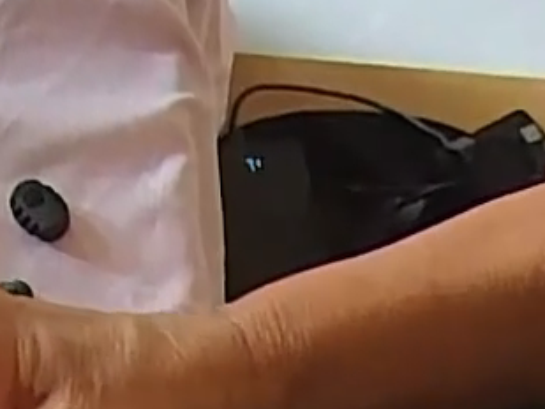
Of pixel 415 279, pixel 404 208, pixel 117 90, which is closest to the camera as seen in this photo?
pixel 415 279

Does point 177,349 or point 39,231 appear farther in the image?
point 39,231

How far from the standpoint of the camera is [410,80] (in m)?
0.726

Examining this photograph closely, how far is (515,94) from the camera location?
72.7 cm

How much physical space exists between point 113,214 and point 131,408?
12.1cm

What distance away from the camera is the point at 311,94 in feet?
2.299

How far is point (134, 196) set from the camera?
366 mm

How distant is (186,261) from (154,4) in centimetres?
11.0

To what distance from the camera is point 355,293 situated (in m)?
0.305

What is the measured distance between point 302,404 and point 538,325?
77 millimetres

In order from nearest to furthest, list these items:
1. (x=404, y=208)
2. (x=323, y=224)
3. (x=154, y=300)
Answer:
(x=154, y=300), (x=404, y=208), (x=323, y=224)

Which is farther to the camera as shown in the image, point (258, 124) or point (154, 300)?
point (258, 124)

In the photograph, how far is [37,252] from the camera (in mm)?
351

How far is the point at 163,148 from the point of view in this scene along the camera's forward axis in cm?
38.0

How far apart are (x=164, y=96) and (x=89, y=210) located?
0.185 ft

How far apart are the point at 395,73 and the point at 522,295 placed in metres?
0.431

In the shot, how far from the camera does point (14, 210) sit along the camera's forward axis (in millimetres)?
354

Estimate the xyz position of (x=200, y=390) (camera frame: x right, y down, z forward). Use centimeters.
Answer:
(-1.9, 4.8, 26.7)

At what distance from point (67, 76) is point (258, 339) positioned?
15.0 cm

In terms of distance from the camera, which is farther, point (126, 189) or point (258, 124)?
point (258, 124)

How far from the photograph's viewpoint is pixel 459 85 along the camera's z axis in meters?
0.728

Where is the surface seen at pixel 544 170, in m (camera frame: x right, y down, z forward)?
(0.162, -0.020, 0.636)

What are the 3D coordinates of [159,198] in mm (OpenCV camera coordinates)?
(-40, -2, 365)
